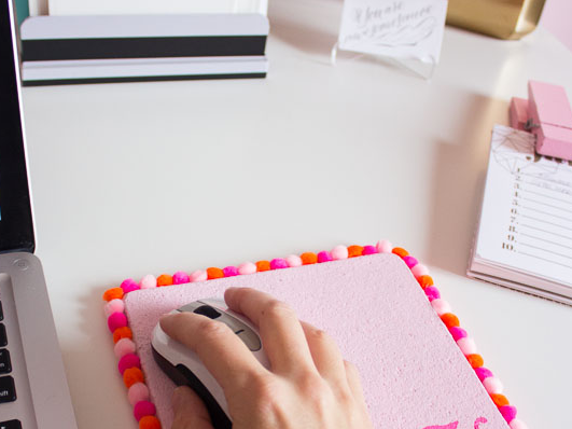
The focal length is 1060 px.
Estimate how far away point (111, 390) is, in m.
0.587
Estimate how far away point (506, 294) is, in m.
0.675
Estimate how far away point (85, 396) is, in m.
0.583
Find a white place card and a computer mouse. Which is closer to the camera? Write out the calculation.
White place card: pixel (393, 25), depth ≈ 85.5 cm
Computer mouse: pixel (194, 365), depth ≈ 55.5 cm
Comparison: 55.5 < 85.5
Closer to the camera: computer mouse
